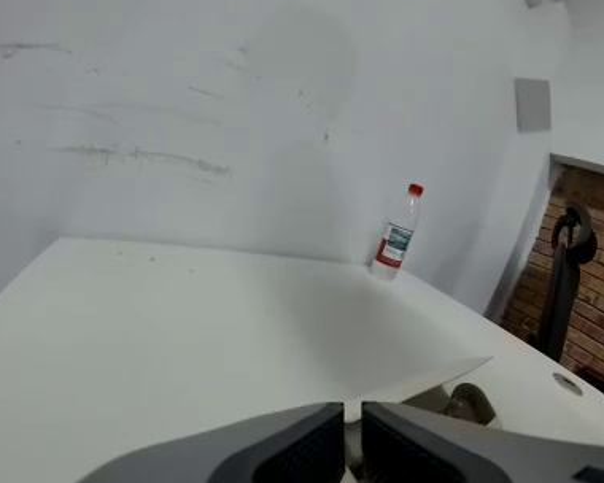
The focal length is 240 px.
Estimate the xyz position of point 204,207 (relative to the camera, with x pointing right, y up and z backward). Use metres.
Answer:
(-0.174, 0.062, -0.428)

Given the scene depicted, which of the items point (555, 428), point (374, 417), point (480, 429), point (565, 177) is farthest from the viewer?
point (565, 177)

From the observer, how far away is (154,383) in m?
0.152

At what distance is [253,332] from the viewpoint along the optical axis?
24.1 cm

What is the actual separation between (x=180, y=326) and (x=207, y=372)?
0.221 ft

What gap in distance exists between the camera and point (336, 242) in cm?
56.5

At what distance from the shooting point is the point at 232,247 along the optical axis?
0.469 metres

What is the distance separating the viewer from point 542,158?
67.8 centimetres

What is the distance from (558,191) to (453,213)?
654mm

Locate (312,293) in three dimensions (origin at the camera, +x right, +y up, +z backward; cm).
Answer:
(1.5, -8.0, -36.8)

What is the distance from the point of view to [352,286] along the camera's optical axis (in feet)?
1.436

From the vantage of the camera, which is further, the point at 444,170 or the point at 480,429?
the point at 444,170

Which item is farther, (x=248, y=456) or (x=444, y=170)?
(x=444, y=170)

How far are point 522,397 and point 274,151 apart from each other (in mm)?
559

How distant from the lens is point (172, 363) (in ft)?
0.576

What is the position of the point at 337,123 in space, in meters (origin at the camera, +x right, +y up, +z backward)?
(0.067, 0.248, -0.480)

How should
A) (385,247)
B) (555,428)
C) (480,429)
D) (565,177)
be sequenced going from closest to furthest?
(480,429), (555,428), (385,247), (565,177)

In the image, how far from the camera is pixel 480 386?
203mm

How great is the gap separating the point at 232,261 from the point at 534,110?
123.9 centimetres

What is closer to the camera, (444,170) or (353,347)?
(353,347)

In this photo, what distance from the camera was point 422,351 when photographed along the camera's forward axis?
26.4cm

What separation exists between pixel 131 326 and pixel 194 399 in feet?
0.343
